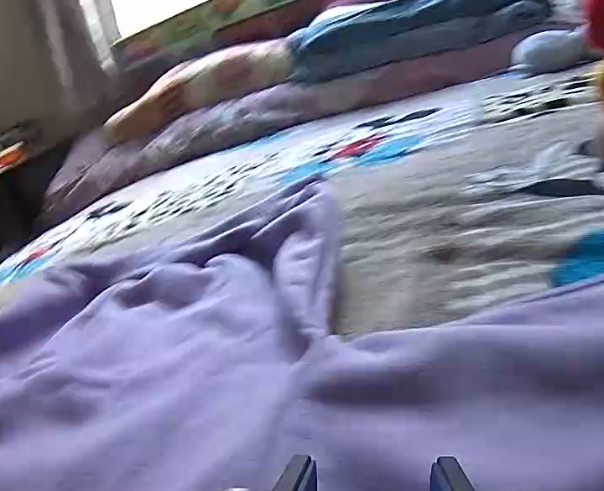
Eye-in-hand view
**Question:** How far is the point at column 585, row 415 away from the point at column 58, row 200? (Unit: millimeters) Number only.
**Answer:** 1733

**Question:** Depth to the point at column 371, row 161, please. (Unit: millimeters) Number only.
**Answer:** 711

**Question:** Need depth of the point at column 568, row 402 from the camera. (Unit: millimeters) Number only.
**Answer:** 151

